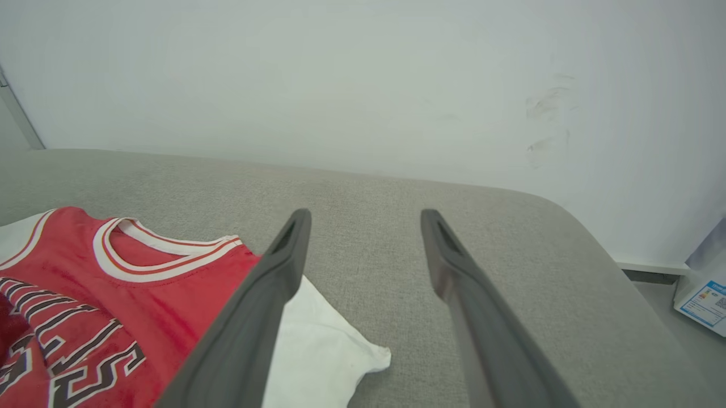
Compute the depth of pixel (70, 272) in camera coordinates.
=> Close to 24.6 centimeters.
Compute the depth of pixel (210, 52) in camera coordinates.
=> Close to 57.8 centimeters.
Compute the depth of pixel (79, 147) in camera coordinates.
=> Close to 76.2 centimeters.
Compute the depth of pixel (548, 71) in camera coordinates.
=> Close to 52.4 centimeters.
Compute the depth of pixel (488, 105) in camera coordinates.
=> Close to 57.1 centimeters.
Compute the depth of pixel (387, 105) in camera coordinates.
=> Close to 59.7 centimeters.
